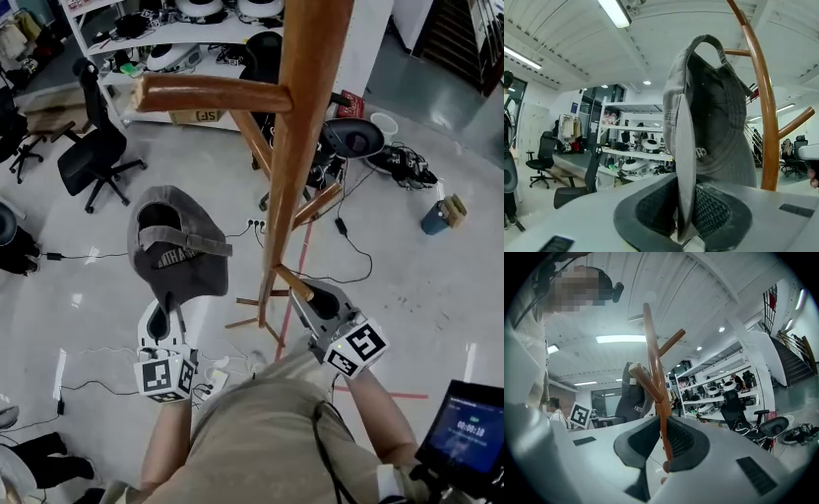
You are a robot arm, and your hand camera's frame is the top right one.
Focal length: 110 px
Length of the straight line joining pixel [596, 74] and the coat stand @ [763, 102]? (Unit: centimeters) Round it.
The distance is about 369 cm.
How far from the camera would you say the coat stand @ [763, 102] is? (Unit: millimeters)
It's roughly 164 mm from the lens.
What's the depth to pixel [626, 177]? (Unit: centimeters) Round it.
Close to 174 cm.
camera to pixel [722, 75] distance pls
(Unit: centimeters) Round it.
It's about 15 cm away.
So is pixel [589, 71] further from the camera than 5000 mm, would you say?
no
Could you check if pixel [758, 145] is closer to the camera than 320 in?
yes
